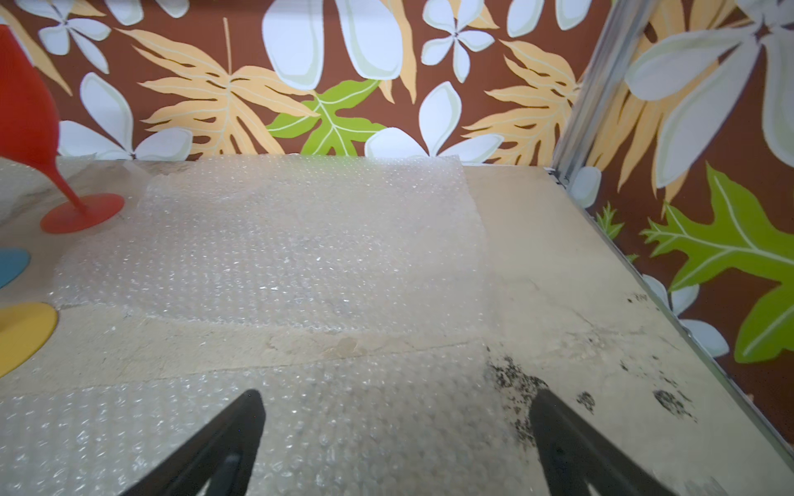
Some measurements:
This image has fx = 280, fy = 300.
> Is the bubble wrap near 329,243 located at the right of the gripper, in this picture?
no
> If the end effector travels 300 mm straight along where it's pointed, does it stop short of the bubble wrap near 329,243?
no
